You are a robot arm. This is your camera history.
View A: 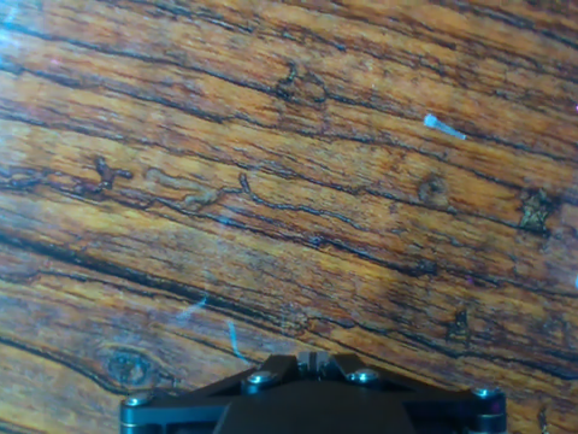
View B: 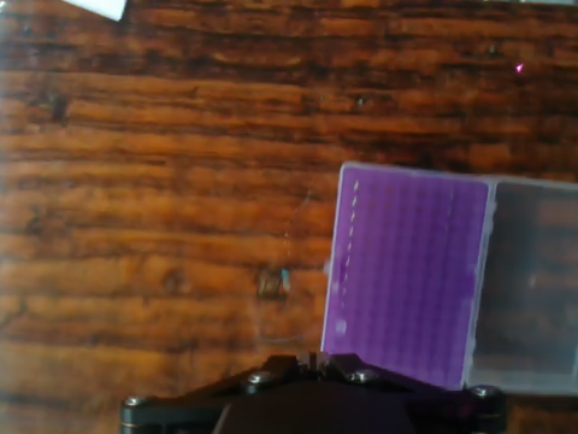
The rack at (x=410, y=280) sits 30 centimetres from the camera.
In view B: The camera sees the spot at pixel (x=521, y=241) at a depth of 33 centimetres.
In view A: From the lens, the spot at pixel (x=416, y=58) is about 29 centimetres away.
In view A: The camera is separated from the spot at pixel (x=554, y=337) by 30 centimetres.
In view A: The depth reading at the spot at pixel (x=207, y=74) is 28 centimetres.
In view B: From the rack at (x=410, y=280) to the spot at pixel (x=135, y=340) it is 19 centimetres.
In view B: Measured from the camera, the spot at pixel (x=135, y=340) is 37 centimetres away.
